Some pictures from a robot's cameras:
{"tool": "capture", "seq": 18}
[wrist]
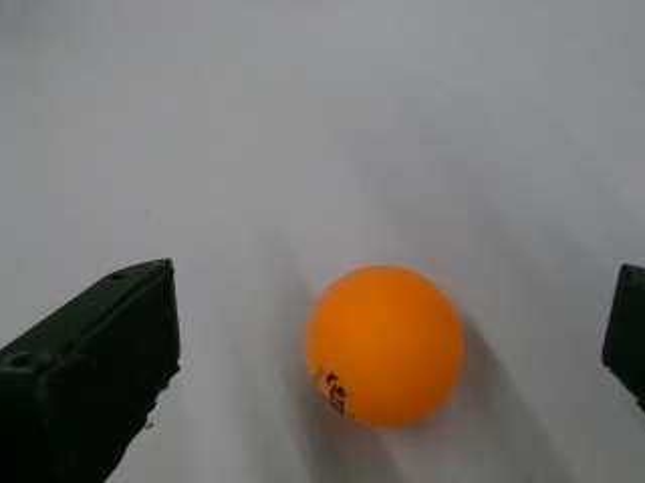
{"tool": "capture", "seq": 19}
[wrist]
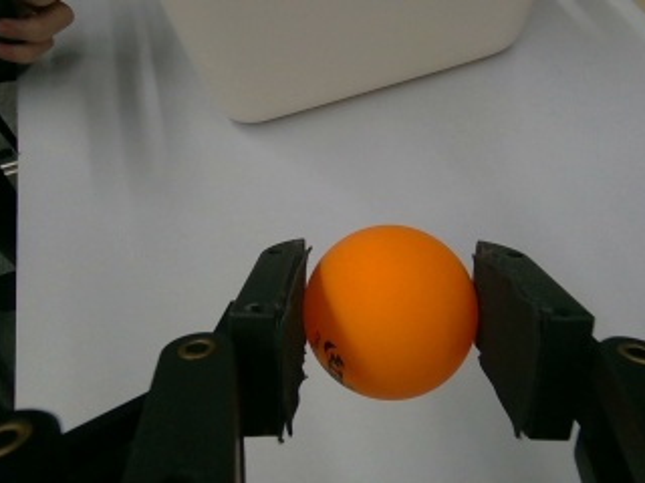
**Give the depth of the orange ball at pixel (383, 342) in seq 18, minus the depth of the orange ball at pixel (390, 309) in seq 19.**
2.7 cm

